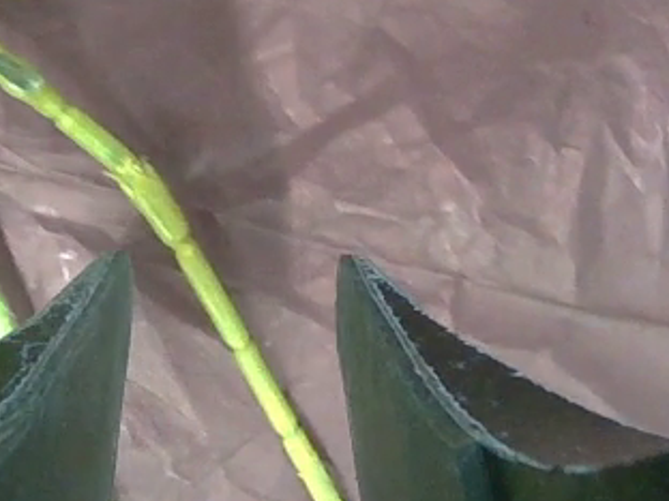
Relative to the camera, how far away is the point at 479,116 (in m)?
0.196

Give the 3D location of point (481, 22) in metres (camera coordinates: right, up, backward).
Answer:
(0.033, 0.052, -0.190)

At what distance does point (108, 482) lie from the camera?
0.120 m

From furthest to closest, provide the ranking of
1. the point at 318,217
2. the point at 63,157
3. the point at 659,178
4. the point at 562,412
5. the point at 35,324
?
the point at 659,178 > the point at 318,217 > the point at 63,157 > the point at 35,324 > the point at 562,412

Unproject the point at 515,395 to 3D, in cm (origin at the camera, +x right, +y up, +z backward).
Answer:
(1.8, -1.5, -9.0)

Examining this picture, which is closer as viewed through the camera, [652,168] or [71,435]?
[71,435]

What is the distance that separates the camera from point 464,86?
7.59 inches

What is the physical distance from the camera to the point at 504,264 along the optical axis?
207 mm

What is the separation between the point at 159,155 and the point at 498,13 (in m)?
0.083

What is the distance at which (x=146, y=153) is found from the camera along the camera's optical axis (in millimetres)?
176

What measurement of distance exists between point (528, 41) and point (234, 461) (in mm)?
119

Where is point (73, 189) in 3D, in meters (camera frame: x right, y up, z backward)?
(-0.055, 0.013, -0.173)

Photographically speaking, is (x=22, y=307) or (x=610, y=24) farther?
(x=610, y=24)

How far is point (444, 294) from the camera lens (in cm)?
20.5

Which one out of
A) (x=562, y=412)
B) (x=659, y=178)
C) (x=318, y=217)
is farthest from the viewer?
(x=659, y=178)

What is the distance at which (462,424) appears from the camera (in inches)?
3.16

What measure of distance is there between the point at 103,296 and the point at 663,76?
0.148m

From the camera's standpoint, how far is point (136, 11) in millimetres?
168

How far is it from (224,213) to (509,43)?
7.6 centimetres

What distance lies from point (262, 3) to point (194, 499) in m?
0.116

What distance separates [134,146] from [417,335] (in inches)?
3.60

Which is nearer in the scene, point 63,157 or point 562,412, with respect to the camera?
point 562,412

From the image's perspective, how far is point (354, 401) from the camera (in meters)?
0.130
